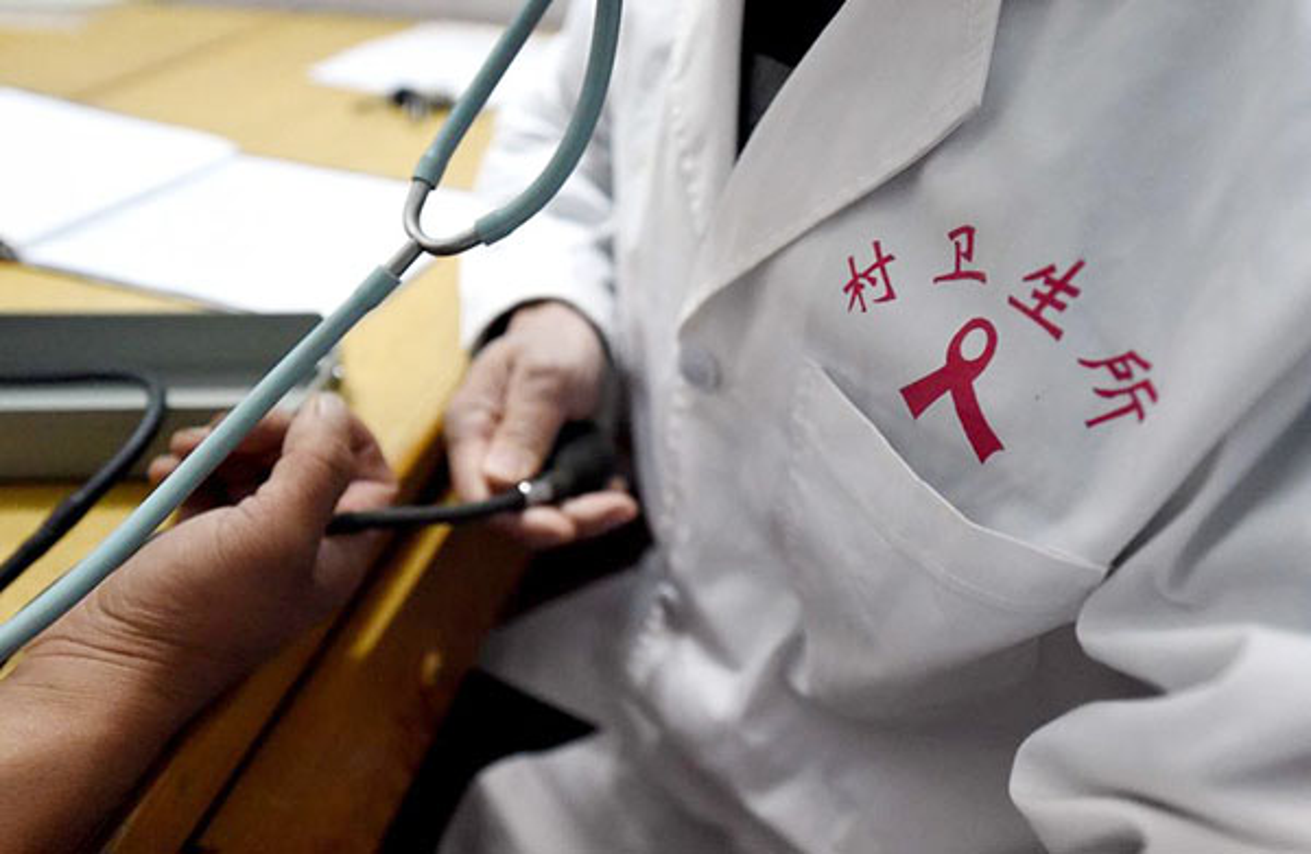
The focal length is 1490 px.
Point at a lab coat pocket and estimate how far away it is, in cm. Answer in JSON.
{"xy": [903, 575], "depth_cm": 52.7}
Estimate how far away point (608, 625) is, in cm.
70.5
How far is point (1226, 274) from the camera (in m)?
0.452
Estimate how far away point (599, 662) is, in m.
0.700
